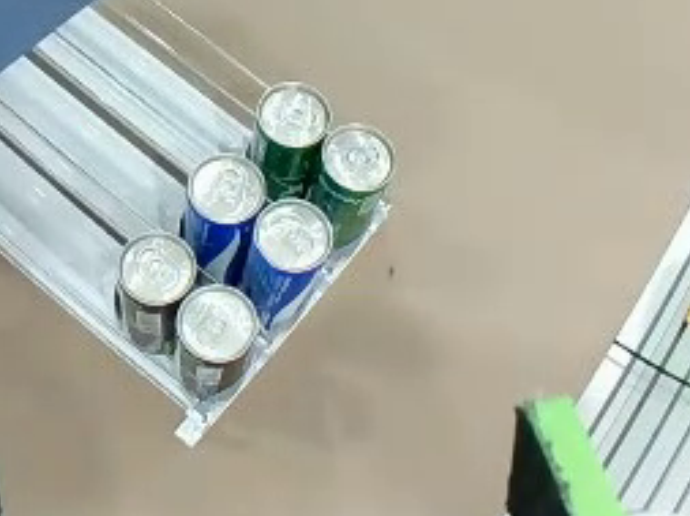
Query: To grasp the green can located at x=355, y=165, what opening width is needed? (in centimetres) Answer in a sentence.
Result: The estimated width of the green can located at x=355, y=165 is 4.7 centimetres.
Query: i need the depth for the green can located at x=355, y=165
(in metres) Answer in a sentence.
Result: The distance between the lens and the green can located at x=355, y=165 is 0.664 metres.
